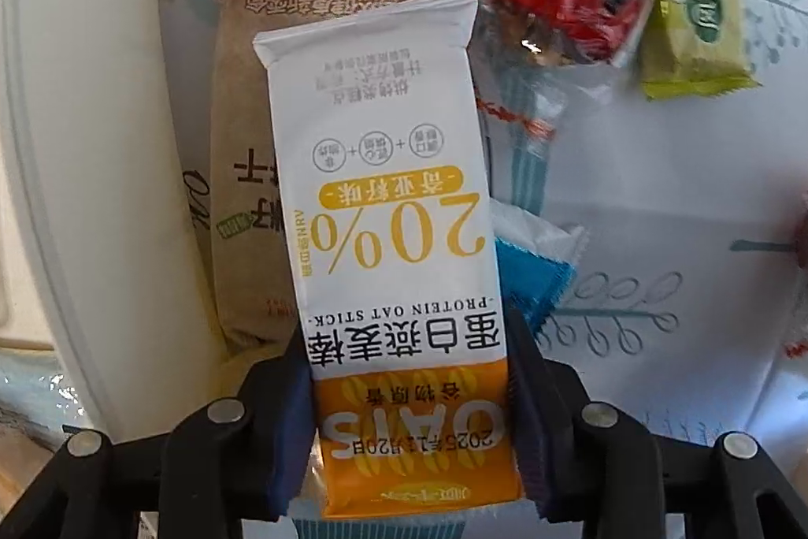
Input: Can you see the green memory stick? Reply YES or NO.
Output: NO.
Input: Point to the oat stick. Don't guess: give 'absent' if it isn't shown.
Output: (385,234)
